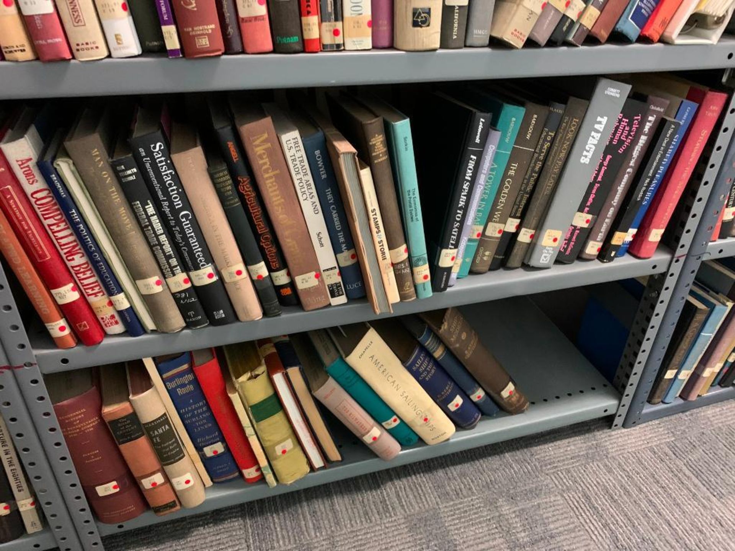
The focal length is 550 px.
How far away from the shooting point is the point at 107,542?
3.51ft

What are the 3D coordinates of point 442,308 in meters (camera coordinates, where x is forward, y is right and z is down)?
(1.03, 0.14, 0.06)

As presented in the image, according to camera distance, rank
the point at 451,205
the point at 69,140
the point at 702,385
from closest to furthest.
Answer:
the point at 69,140
the point at 451,205
the point at 702,385

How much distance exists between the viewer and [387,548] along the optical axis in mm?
1065

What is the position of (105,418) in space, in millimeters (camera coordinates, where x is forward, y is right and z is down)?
(880, -422, 231)

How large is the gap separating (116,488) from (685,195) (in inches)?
45.9

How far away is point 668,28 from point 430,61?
1.27 ft

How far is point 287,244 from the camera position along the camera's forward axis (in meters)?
0.83

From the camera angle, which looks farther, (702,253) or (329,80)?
(702,253)

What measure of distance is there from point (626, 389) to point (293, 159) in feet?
3.12

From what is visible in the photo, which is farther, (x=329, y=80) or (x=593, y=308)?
(x=593, y=308)

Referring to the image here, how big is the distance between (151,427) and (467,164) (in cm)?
67

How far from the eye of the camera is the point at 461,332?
1069 millimetres

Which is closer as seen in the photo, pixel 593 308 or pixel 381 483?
pixel 381 483

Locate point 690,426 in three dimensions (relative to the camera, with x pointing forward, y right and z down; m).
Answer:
(1.32, 0.78, 0.36)

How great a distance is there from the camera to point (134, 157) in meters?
0.71

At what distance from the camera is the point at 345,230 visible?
2.80 feet

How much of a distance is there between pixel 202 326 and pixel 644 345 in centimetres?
93

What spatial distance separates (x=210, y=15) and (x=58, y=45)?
172 mm

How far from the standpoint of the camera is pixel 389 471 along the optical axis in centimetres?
121

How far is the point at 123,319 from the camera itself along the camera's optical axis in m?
0.83

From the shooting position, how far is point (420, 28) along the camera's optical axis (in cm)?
71

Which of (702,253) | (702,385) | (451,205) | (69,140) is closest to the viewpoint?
(69,140)
